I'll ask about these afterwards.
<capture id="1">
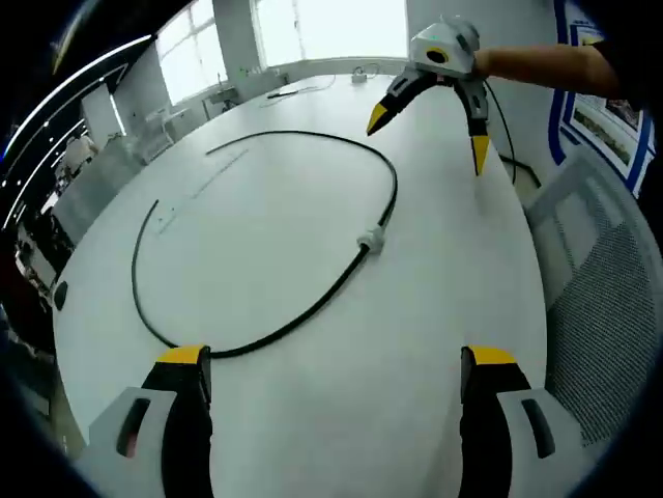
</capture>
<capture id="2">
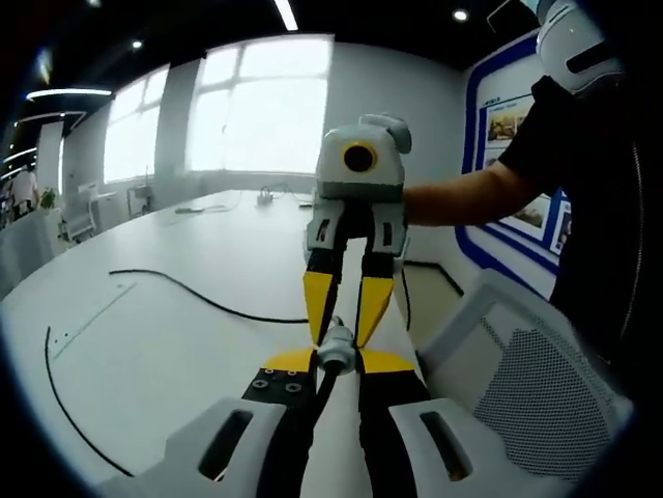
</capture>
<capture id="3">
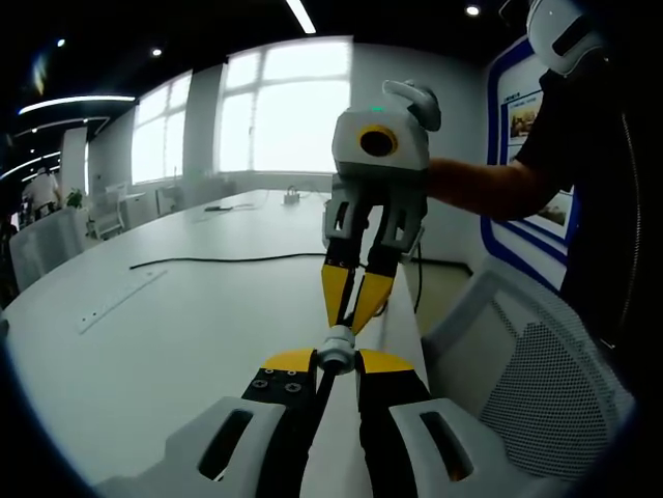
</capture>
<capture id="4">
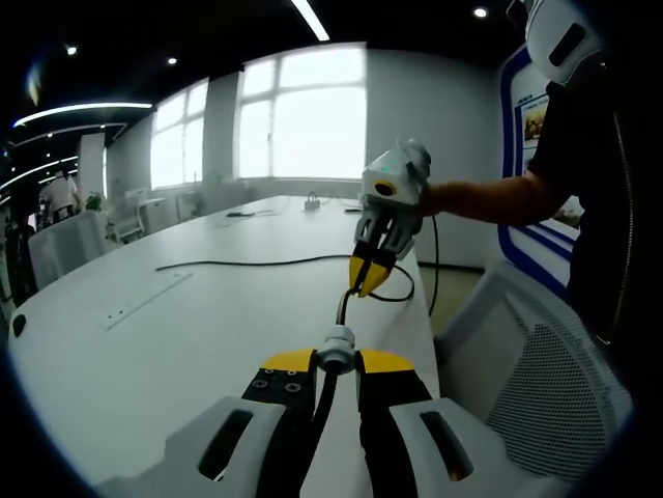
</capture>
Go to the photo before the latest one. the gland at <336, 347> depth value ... 4.4 inches
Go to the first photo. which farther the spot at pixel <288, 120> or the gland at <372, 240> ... the spot at pixel <288, 120>
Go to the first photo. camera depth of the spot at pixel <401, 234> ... 9.7 inches
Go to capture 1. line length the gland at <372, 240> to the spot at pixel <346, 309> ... 3.2 inches
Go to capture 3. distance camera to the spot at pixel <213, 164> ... 96.5 inches
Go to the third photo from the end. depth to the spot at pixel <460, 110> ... 71.8 inches
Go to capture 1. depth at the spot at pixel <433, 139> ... 15.6 inches
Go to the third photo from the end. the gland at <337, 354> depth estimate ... 4.1 inches
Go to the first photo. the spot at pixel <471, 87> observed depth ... 7.2 inches
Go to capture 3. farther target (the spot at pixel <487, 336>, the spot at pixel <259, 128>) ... the spot at pixel <259, 128>
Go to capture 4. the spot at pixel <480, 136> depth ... 68.7 inches
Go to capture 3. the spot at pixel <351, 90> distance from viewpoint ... 75.6 inches
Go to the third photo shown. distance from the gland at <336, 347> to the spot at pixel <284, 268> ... 16.3 inches
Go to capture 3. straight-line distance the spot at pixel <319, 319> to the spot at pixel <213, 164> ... 115.4 inches
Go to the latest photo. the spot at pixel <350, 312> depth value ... 15.3 inches
